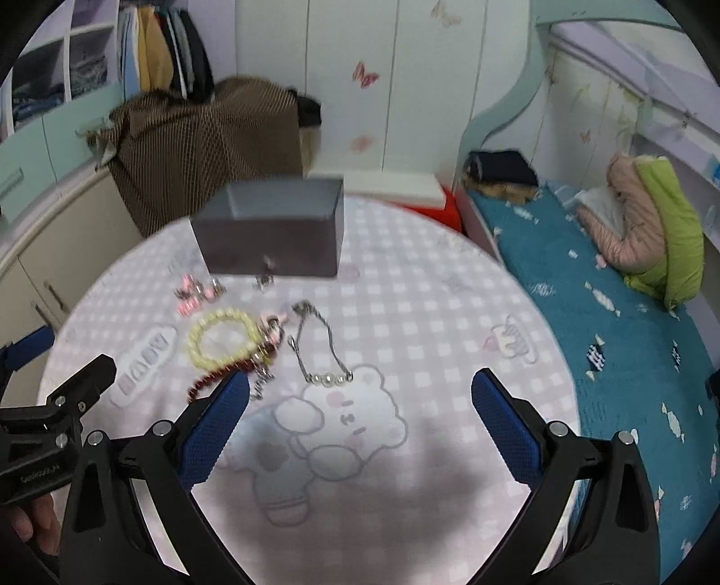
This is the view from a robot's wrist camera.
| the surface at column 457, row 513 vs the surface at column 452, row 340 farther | The surface at column 452, row 340 |
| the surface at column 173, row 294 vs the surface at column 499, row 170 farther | The surface at column 499, row 170 |
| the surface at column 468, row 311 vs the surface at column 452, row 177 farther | The surface at column 452, row 177 |
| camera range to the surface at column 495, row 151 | 107 cm |
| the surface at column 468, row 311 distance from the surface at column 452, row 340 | 4 cm |
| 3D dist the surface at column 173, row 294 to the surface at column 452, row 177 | 139 cm |
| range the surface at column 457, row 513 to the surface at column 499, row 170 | 122 cm |
